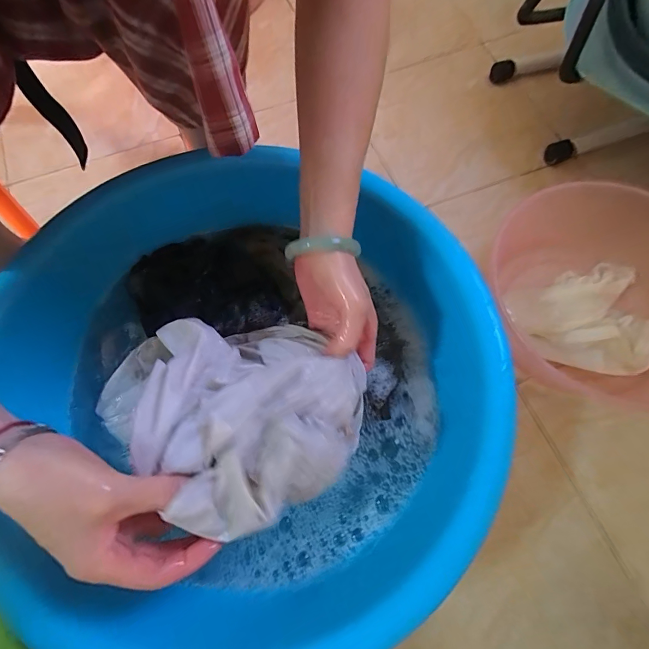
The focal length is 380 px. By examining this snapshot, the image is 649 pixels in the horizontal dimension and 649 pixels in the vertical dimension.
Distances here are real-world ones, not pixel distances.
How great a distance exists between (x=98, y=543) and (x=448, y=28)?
3.336 ft

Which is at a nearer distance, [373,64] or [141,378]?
[373,64]

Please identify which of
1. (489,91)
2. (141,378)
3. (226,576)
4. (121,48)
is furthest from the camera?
(489,91)

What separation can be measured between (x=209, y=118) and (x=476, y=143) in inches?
22.97

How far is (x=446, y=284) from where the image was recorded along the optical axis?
1.308 feet

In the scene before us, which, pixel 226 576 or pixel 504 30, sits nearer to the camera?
pixel 226 576

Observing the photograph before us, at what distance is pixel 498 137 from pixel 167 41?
0.625 meters

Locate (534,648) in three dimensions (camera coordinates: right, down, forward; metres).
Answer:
(0.228, 0.354, 0.421)

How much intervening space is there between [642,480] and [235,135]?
23.50 inches

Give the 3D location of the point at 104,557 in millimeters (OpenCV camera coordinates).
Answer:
(-133, 141, 216)

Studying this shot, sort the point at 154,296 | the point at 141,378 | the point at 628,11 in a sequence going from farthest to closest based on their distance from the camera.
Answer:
the point at 628,11
the point at 154,296
the point at 141,378

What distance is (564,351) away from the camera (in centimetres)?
51.3

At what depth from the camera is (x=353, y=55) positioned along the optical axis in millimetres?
295

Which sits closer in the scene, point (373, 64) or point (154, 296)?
point (373, 64)

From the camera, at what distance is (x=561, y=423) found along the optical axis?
50.2 centimetres

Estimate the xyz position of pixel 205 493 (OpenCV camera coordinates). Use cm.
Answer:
(-7.9, 11.2, 24.3)

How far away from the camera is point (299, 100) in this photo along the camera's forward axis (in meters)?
0.333

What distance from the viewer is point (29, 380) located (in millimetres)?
372

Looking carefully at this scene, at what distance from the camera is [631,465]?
0.488 m

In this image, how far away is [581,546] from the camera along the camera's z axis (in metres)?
0.462

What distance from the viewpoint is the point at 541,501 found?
473 mm

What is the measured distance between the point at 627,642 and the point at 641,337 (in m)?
0.347

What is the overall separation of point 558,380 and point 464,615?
0.302 m
